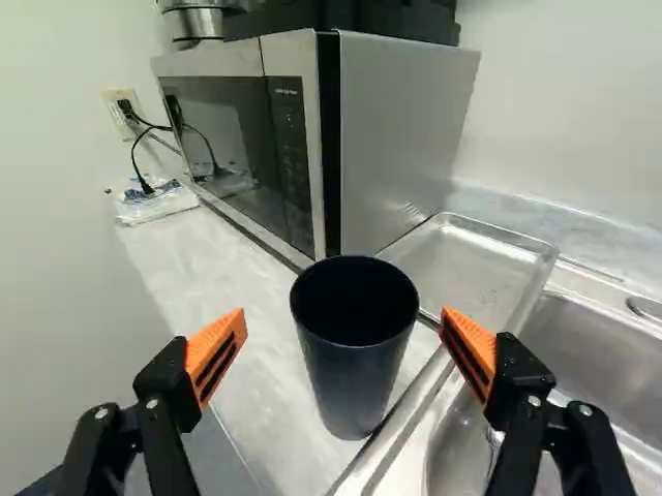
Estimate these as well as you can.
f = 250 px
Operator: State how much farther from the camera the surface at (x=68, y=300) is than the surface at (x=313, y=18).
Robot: 42.6 cm.
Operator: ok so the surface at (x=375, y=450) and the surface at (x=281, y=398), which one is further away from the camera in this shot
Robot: The surface at (x=281, y=398).
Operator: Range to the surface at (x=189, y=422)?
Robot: 11.9 cm.
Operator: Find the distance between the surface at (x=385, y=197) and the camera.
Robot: 38.5 cm.
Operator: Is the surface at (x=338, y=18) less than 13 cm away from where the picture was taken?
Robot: No.
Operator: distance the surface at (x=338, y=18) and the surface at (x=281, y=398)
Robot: 40.9 cm.
